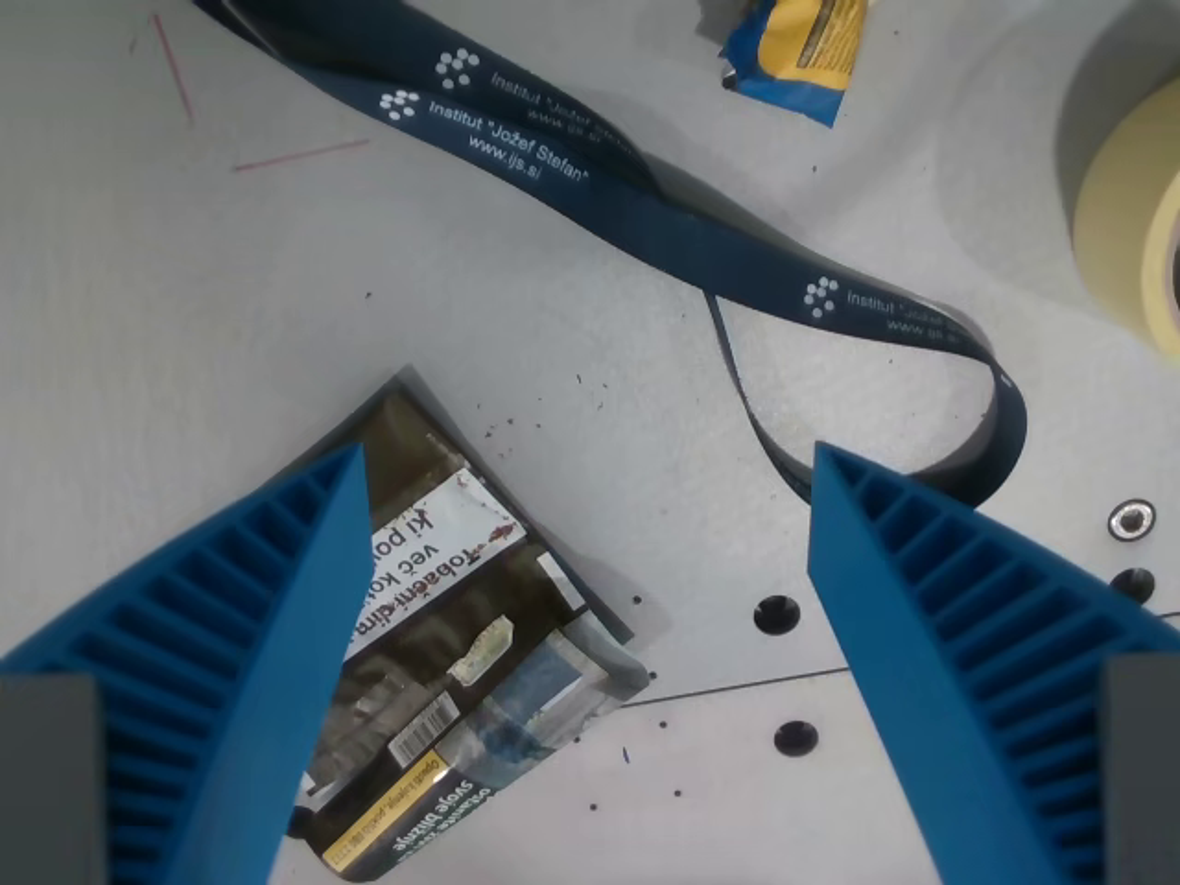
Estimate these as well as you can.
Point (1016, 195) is 0.000 m above the table.
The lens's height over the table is 0.361 m.
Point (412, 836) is 0.030 m above the table.
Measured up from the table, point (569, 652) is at 0.027 m.
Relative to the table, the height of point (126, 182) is 0.000 m.
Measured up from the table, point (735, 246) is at 0.017 m.
